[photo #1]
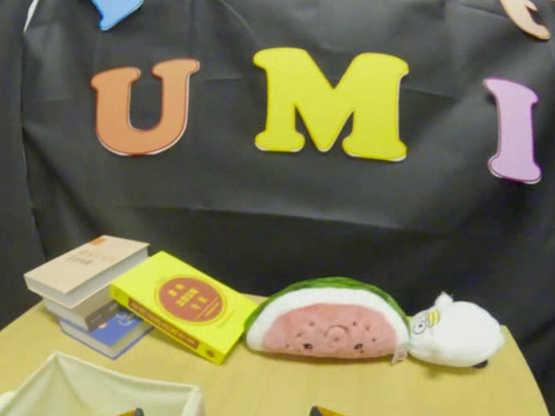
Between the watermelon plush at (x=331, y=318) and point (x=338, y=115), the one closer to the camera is the watermelon plush at (x=331, y=318).
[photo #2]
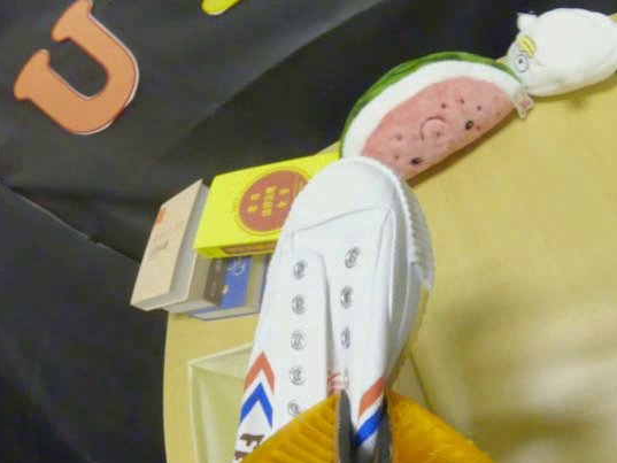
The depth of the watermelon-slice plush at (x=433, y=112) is 43.7 centimetres.
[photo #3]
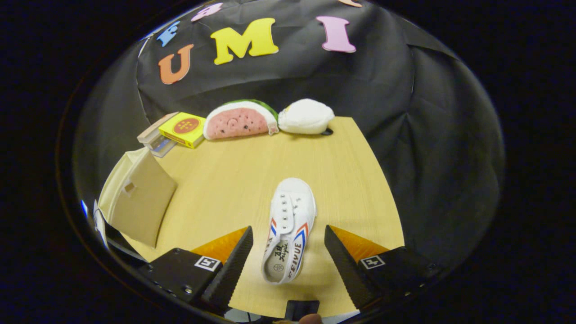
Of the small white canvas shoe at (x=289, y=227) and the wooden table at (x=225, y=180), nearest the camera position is the small white canvas shoe.
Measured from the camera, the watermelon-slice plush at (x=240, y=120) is 45.6 centimetres away.
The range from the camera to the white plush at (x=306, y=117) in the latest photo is 42.6 centimetres.
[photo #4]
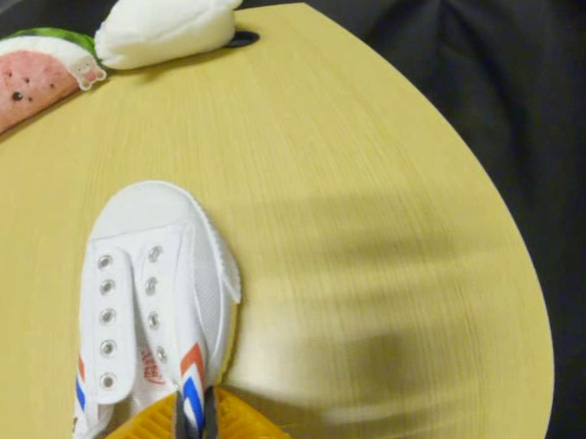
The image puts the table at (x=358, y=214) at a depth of 19.3 centimetres.
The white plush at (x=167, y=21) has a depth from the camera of 25.1 centimetres.
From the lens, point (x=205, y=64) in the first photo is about 76.9 centimetres away.
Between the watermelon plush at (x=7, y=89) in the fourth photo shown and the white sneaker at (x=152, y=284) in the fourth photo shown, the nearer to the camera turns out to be the white sneaker.
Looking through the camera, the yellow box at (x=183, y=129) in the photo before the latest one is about 48.5 centimetres away.
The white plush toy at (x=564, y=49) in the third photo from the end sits 34.4 centimetres from the camera.
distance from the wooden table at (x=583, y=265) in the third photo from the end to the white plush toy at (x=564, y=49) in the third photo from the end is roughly 33.0 centimetres
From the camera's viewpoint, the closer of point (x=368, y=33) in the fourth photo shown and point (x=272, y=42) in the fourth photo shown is point (x=272, y=42) in the fourth photo shown.
